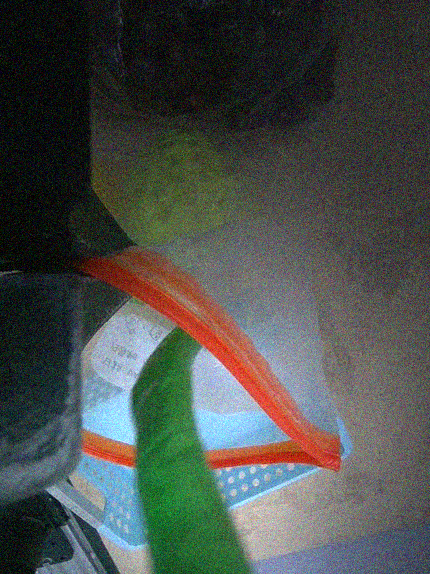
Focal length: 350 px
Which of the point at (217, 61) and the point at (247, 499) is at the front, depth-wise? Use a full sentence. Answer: Weighing the point at (217, 61) against the point at (247, 499) for camera distance, the nearer is the point at (217, 61).
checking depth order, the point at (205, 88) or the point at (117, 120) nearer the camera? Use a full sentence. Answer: The nearer to the camera, of the point at (205, 88) and the point at (117, 120), is the point at (205, 88).
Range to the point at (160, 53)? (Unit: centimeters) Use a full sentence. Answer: The distance between the lens and the point at (160, 53) is 19.5 cm.
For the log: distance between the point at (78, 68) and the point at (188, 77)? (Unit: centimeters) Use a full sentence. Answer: From the point at (78, 68) to the point at (188, 77) it is 20.4 cm.
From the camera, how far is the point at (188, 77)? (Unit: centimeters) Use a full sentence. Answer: The z-distance from the camera to the point at (188, 77) is 20.8 cm.
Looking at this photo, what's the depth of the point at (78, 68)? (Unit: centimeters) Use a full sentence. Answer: The image puts the point at (78, 68) at a depth of 3.4 cm.
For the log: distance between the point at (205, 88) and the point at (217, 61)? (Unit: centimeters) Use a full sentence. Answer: Between the point at (205, 88) and the point at (217, 61), the distance is 2.1 cm.
